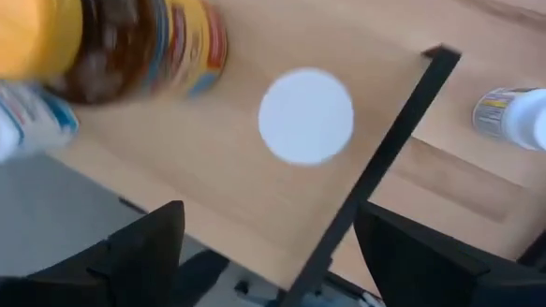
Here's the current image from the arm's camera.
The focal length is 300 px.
1. Determine whether the gripper is lined up with the white cap at (x=305, y=111) to a tolerance of 2 cm.
No.
2. How far apart sideways are the gripper tips and the end white bottle at (x=509, y=111), and in what direction? Tell me briefly.
Probably 20.6 cm right.
3. Forward gap along the tool axis between gripper tips and the end white bottle at (x=509, y=111)? Tell me briefly.
Around 14.8 cm forward.
4. how far in front of the tool tip is the white cap at (x=305, y=111), along the approach
Tell me briefly.
4.5 cm from the fingertips.
